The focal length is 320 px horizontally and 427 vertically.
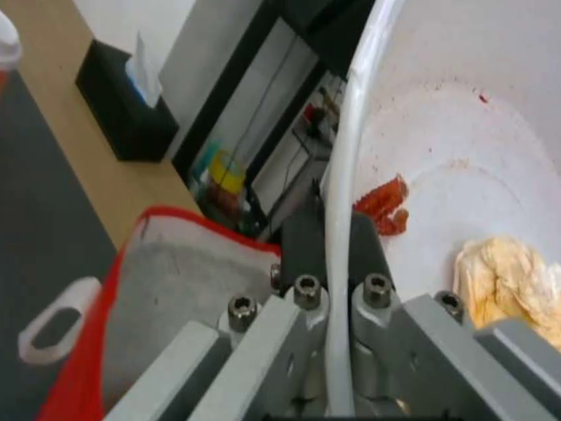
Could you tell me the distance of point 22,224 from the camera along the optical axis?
492 mm

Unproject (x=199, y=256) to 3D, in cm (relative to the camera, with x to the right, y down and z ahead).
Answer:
(-7.8, 3.3, 31.3)

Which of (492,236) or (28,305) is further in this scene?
(28,305)

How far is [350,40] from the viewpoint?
3.222ft

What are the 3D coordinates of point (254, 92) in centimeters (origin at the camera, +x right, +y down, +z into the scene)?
(-9.3, -32.0, 117.1)

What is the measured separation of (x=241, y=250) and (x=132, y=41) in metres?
0.759

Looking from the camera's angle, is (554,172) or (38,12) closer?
(554,172)

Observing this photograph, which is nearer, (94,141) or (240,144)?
(94,141)

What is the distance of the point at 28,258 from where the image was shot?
472 millimetres

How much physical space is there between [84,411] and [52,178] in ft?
1.658

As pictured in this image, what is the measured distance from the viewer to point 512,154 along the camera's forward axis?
0.611 ft

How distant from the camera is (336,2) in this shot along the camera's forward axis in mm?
806

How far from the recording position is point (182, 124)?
104.0 centimetres

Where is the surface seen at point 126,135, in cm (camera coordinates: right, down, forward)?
(-33.2, -12.1, 70.5)

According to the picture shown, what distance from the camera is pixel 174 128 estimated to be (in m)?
0.778

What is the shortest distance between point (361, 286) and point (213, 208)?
102.3 cm

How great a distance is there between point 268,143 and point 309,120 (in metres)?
0.557

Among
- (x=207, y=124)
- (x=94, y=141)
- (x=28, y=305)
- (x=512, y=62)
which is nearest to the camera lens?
(x=512, y=62)

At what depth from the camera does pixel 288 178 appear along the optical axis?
1.896 metres

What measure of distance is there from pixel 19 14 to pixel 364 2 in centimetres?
85.6

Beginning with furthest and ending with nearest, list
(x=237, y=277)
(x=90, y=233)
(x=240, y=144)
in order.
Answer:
(x=240, y=144)
(x=90, y=233)
(x=237, y=277)

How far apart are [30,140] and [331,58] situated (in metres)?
0.761

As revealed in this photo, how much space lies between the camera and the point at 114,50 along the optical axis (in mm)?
771
